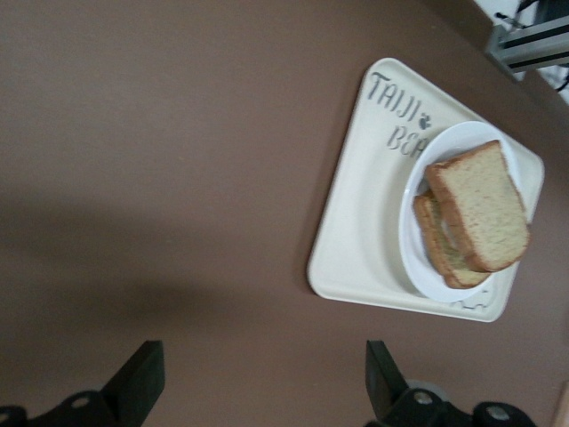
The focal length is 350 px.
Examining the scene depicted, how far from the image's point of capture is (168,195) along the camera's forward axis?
0.29m

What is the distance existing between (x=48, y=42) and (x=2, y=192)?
10.8cm

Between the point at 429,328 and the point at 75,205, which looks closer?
the point at 75,205

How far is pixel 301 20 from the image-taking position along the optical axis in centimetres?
31.8

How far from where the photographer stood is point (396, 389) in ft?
0.37

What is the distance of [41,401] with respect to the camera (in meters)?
0.27

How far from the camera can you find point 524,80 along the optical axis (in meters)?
0.49

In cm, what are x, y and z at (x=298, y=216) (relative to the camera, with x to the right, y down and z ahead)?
(1.1, -0.1, 34.9)

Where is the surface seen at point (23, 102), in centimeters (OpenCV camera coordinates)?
(-18.0, -7.8, 23.3)

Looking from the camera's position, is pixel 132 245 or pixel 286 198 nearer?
pixel 132 245

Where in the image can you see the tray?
(356,231)

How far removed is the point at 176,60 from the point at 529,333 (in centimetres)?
70.5

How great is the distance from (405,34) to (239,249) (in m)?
0.30

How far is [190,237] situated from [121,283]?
6.6 centimetres

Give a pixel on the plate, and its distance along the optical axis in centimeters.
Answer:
[413,250], 43.0 centimeters

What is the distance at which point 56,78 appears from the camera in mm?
239

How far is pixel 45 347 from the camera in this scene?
261mm

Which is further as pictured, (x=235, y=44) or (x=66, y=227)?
(x=235, y=44)

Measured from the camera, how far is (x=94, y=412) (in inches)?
3.89
